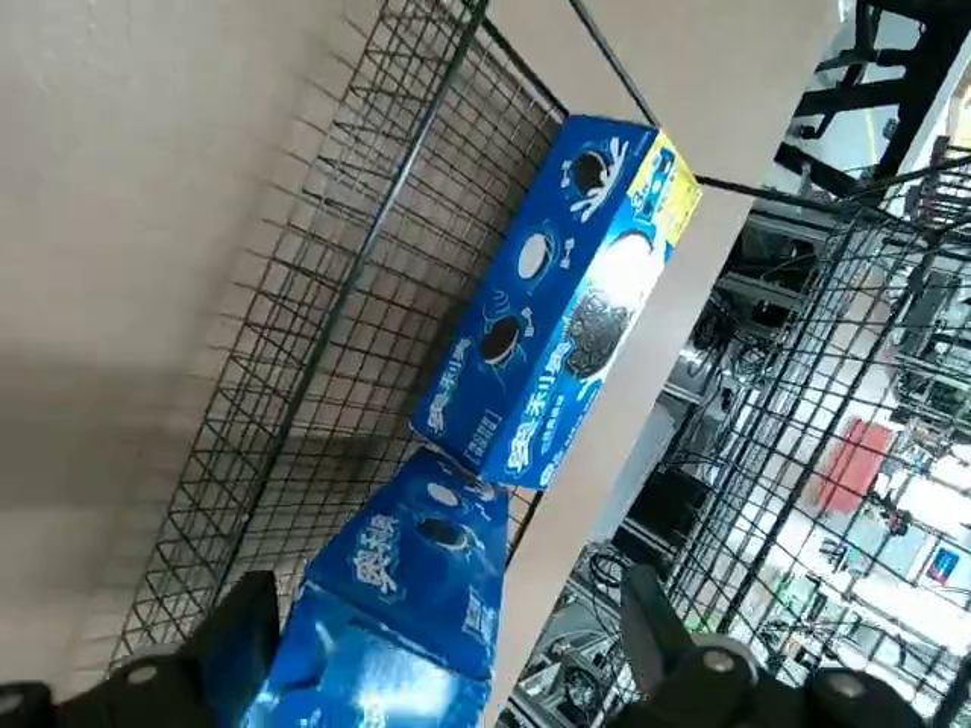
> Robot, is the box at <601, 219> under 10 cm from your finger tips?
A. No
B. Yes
A
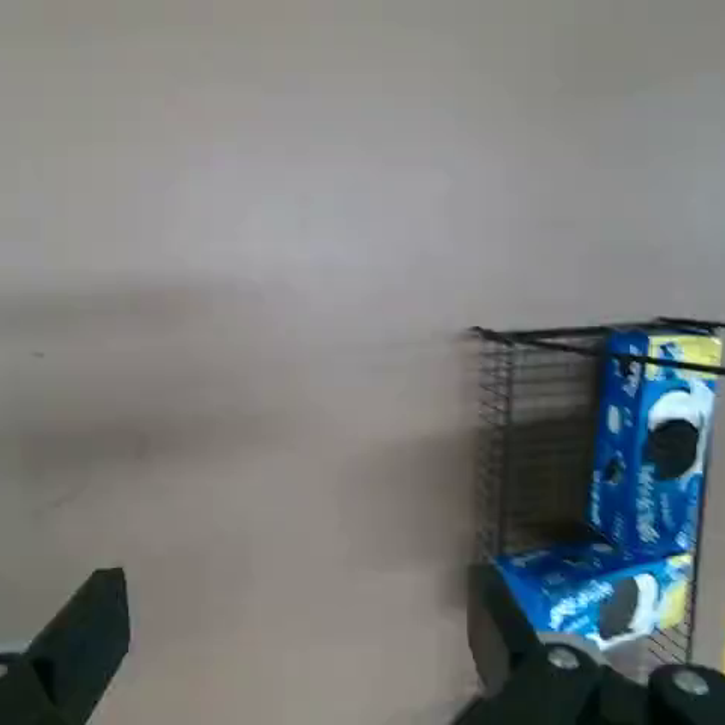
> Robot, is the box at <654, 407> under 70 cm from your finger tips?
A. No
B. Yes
B
